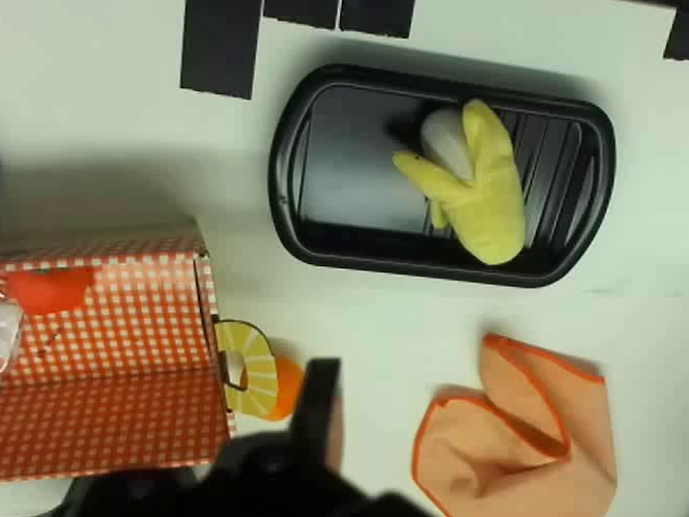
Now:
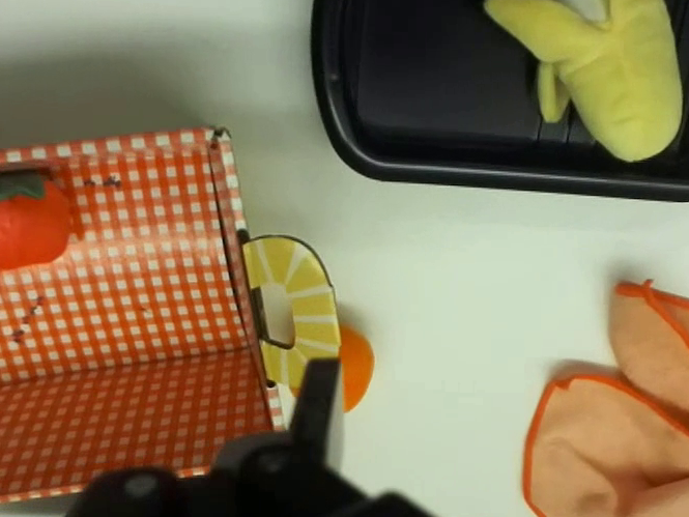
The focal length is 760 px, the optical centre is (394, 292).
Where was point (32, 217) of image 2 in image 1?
[63, 284]
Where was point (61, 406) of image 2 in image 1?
[74, 406]
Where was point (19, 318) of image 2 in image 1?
[43, 341]
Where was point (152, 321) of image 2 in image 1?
[142, 347]
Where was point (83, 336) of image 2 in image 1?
[90, 355]
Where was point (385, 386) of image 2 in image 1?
hidden
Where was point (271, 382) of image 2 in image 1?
[229, 408]
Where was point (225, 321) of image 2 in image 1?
[196, 350]
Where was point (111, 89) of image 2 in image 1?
[121, 189]
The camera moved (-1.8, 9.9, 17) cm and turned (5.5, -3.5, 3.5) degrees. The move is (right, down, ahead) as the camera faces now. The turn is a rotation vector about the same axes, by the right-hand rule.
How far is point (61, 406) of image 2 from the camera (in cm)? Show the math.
In image 1: (74, 406)
Lens distortion: small
Without the rotation = (74, 406) rotated by (-5.5, 3.5, -3.5) degrees = (131, 496)
Shift in y = 496 − 406 = 90 px
Pixels from centre = 496 − 292 = 204 px
Depth = (focal length × move down − pixels from centre × move ahead) / shift = (760 × 9.9 − 204 × 17) / 90 = (7524 − 3468) / 90 = 4056 / 90 = 45.1 cm
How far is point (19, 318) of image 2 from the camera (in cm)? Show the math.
In image 1: (43, 341)
Lens distortion: small
Without the rotation = (43, 341) rotated by (-5.5, 3.5, -3.5) degrees = (100, 432)
Shift in y = 432 − 318 = 114 px
Pixels from centre = 432 − 292 = 140 px
Depth = (focal length × move down − pixels from centre × move ahead) / shift = (760 × 9.9 − 140 × 17) / 114 = (7524 − 2380) / 114 = 5144 / 114 = 45.1 cm
